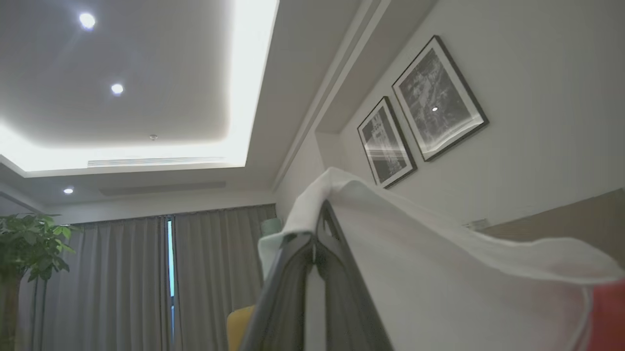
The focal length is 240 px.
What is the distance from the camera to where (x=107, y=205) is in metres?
3.009

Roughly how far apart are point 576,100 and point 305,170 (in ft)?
6.641

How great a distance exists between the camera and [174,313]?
2.879m

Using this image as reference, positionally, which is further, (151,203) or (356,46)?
(151,203)

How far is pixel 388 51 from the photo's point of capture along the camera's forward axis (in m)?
1.573

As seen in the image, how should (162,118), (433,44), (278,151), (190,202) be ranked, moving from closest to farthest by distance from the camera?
1. (433,44)
2. (162,118)
3. (278,151)
4. (190,202)

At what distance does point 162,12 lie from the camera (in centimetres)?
143.2

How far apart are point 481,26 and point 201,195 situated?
3.487 m

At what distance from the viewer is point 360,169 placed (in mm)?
2055

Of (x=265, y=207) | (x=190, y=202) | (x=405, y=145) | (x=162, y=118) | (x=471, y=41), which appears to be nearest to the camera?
(x=471, y=41)

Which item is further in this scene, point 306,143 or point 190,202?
point 190,202

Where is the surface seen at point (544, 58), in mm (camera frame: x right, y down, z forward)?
(931, -511, 904)

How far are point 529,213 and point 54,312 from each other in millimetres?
4323

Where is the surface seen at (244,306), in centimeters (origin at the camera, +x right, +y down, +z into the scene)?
(-90.6, 162.2, 315.5)

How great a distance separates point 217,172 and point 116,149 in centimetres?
105.4

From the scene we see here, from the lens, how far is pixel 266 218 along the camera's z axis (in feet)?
12.211

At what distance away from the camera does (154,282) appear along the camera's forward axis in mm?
2932

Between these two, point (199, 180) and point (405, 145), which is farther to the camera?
point (199, 180)

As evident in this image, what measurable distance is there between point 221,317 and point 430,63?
11.424ft

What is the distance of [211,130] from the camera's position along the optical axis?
8.344 ft

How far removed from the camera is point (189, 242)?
127.58 inches

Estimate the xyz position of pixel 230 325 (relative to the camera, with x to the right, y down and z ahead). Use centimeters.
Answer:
(-82.3, 141.6, 235.7)

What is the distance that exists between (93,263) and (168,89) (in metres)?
2.441
